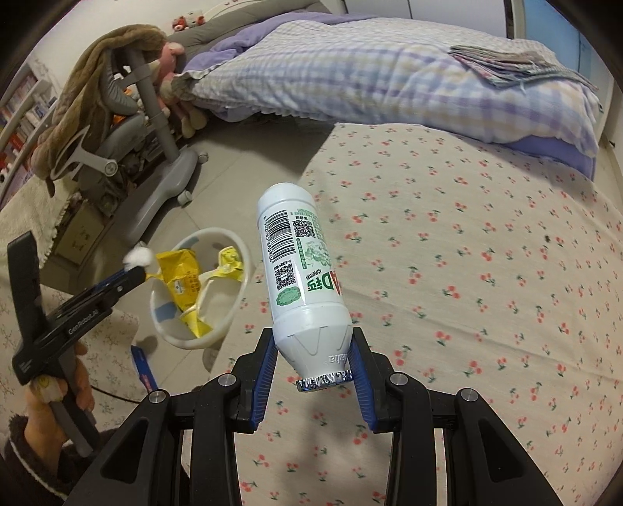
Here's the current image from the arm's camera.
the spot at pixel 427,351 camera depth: 0.186 m
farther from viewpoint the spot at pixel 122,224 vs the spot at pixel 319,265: the spot at pixel 122,224
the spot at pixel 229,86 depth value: 0.698 m
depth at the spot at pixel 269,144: 0.972 m
